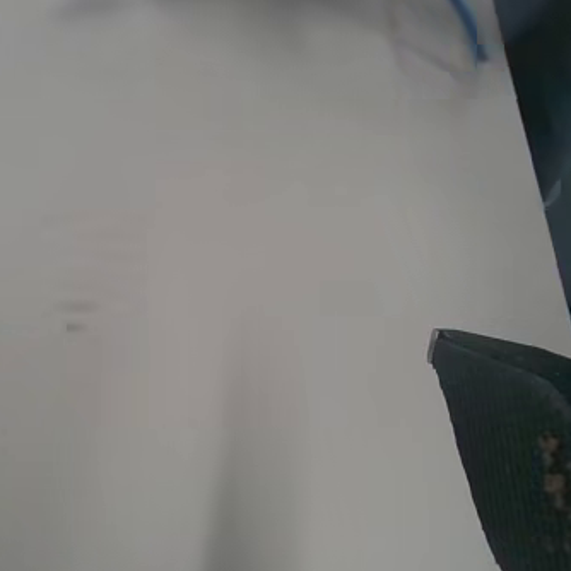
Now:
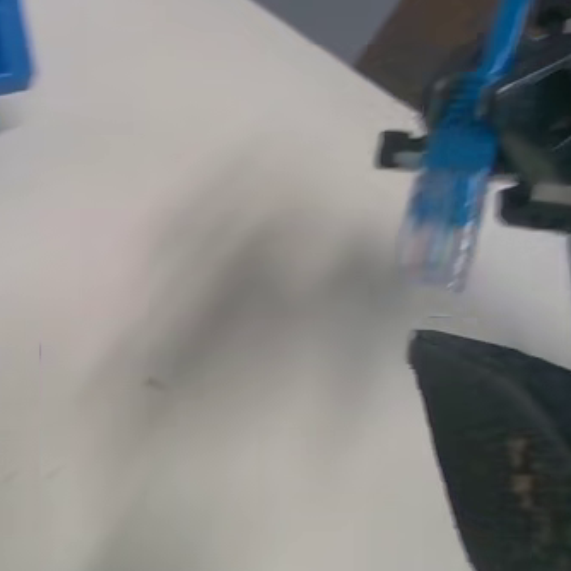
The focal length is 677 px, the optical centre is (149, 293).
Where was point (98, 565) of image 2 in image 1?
[73, 488]
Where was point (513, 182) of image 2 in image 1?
moved
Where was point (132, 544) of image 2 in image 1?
[100, 458]
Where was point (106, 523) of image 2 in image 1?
[72, 450]
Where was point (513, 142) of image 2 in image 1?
moved
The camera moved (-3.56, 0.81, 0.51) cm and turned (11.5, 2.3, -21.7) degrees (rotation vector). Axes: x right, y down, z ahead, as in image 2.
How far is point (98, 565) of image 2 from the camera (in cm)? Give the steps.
Same point in image 1: (73, 488)
Lens distortion: small
Without the rotation = (73, 488) rotated by (-11.5, -2.3, 21.7) degrees = (-61, 592)
Parallax in x = -61 - 98 = -159 px
Pixels from centre = -61 - 149 = -210 px
Depth = (focal length × move right - pixels from centre × move ahead) / parallax = (677 × (-3.56) - (-210) × 0.51) / (-159) = (-2410.12 - (-107.1)) / (-159) = -2303.02 / (-159) = 14.5 cm
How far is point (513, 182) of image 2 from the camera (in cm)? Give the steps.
Same point in image 1: it moved, so can't triangulate
Estimated depth ≈ 17.2 cm
